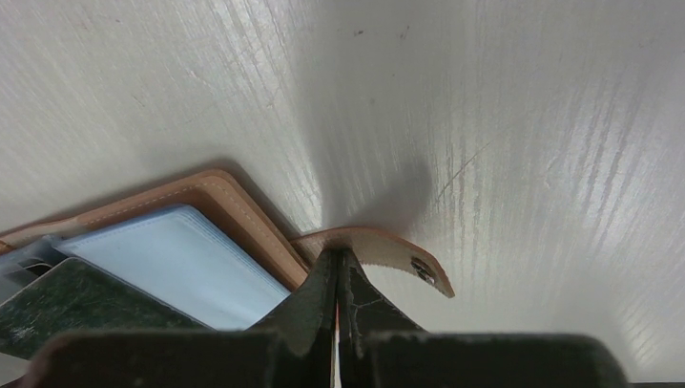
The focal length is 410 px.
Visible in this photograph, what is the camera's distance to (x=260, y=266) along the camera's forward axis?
0.14 meters

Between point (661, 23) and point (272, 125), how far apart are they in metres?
0.09

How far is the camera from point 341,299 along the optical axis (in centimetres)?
9.6

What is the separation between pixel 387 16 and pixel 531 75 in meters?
0.04

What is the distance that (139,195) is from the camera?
127 mm

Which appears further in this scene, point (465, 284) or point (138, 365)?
point (465, 284)

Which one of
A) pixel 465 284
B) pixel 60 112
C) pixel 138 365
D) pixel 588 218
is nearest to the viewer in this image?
pixel 138 365

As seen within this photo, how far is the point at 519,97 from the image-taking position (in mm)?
97

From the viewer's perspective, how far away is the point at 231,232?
0.13 m

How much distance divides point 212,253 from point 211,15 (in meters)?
0.08

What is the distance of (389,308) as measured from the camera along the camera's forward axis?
0.292ft

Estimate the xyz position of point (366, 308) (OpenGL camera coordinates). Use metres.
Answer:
(0.005, -0.025, -0.088)

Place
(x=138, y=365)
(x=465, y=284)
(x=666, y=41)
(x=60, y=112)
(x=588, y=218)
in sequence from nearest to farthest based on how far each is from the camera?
(x=138, y=365)
(x=666, y=41)
(x=60, y=112)
(x=588, y=218)
(x=465, y=284)

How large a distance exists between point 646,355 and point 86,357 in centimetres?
25.5

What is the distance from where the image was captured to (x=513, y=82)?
9.4 centimetres

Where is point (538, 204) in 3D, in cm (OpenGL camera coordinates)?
(5.9, -0.3, -12.5)

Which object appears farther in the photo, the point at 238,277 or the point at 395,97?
the point at 238,277

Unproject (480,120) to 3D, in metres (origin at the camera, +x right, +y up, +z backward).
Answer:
(0.034, 0.018, -0.102)

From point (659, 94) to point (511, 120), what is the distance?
0.106 feet

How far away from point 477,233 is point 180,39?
0.10 meters

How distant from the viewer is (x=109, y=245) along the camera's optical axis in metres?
0.14

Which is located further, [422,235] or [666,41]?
[422,235]

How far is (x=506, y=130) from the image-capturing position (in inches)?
4.11
